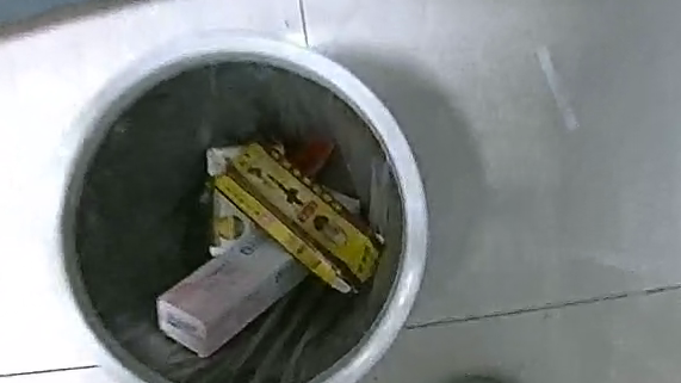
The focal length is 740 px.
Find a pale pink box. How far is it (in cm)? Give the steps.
Position in the image: (224, 292)
Edges: (202, 265), (252, 323)
Size in pixels = sqrt((252 - 202)^2 + (323 - 265)^2) = 77 px
Actual size ≈ 5.8 cm
Distance = focal length * actual size / size in pixels = 740 * 5.8 / 77 = 55.7 cm
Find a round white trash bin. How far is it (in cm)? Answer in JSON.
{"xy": [406, 215], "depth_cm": 45.0}
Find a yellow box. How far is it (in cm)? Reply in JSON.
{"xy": [298, 215], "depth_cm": 58.5}
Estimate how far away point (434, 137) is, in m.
0.722
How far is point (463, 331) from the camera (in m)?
0.731
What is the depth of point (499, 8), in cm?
70.7
